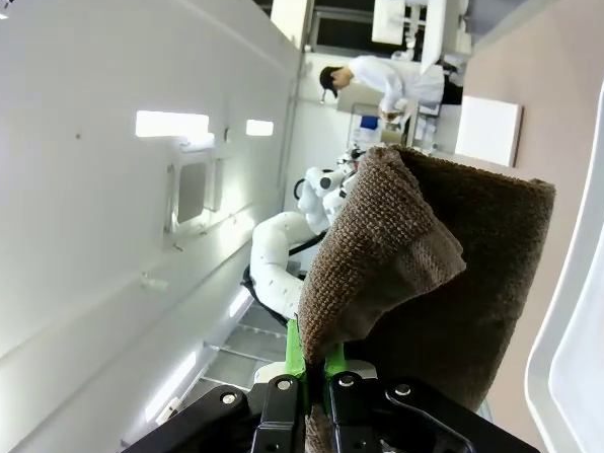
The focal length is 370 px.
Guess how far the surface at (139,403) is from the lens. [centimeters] about 263.3 cm
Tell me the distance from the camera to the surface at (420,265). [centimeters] about 10.9 cm
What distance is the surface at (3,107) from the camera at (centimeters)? about 119.6 cm
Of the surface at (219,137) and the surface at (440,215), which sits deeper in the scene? the surface at (219,137)
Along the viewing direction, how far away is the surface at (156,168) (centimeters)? about 253.4 cm
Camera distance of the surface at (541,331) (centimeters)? about 31.7 cm
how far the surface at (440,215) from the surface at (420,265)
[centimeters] about 2.3 cm
